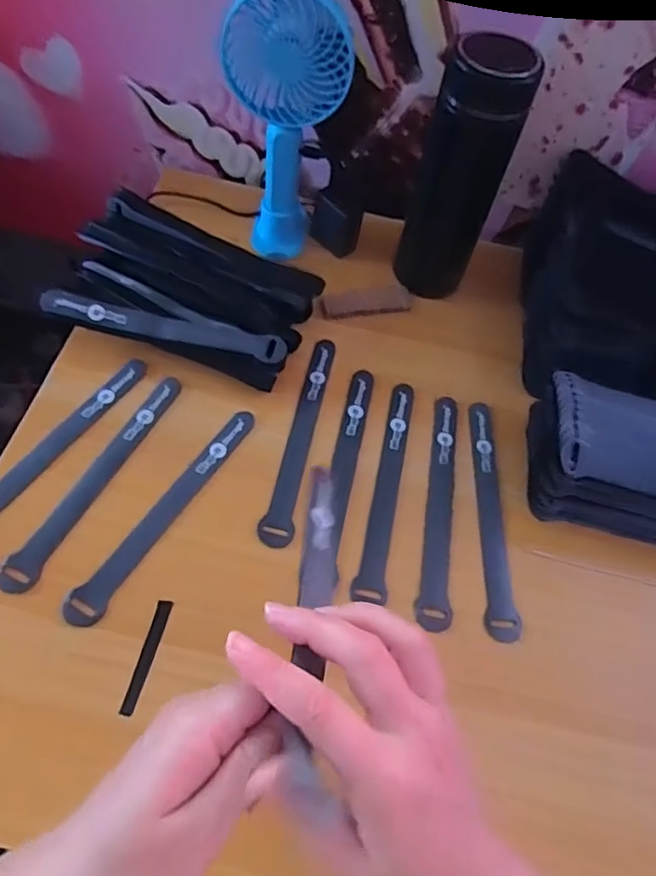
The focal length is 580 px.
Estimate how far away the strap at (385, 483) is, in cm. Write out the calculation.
Opposite edges: (396, 386), (366, 602)
True size ≈ 17.1 cm
Apparent size = √((396 - 366)² + (602 - 386)²) = 218 px
Distance from the camera = focal length × true size / apparent size = 580 × 17.1 / 218 = 45.5 cm
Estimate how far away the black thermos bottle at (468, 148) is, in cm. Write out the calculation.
Opposite edges: (504, 36), (417, 296)
True size ≈ 23.7 cm
Apparent size = √((504 - 417)² + (296 - 36)²) = 274 px
Distance from the camera = focal length × true size / apparent size = 580 × 23.7 / 274 = 50.2 cm
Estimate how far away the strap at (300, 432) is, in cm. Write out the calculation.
Opposite edges: (323, 340), (271, 548)
True size ≈ 17.2 cm
Apparent size = √((323 - 271)² + (548 - 340)²) = 214 px
Distance from the camera = focal length × true size / apparent size = 580 × 17.2 / 214 = 46.6 cm
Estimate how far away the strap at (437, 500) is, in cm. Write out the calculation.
Opposite edges: (439, 398), (433, 632)
True size ≈ 18.3 cm
Apparent size = √((439 - 433)² + (632 - 398)²) = 234 px
Distance from the camera = focal length × true size / apparent size = 580 × 18.3 / 234 = 45.4 cm
